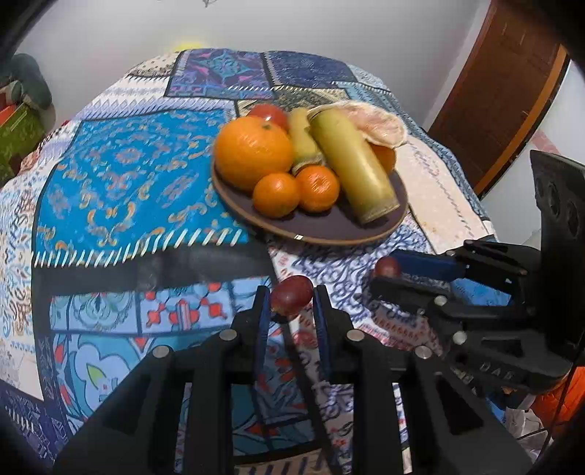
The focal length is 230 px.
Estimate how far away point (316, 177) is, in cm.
16.9
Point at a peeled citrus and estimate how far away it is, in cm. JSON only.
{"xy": [380, 124], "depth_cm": 18.3}
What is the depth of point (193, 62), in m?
0.326
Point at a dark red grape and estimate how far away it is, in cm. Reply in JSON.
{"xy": [291, 297], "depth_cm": 11.5}
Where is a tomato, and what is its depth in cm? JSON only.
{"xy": [268, 114], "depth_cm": 20.1}
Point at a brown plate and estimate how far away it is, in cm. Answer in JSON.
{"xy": [329, 239], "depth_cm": 15.3}
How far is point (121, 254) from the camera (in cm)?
13.5
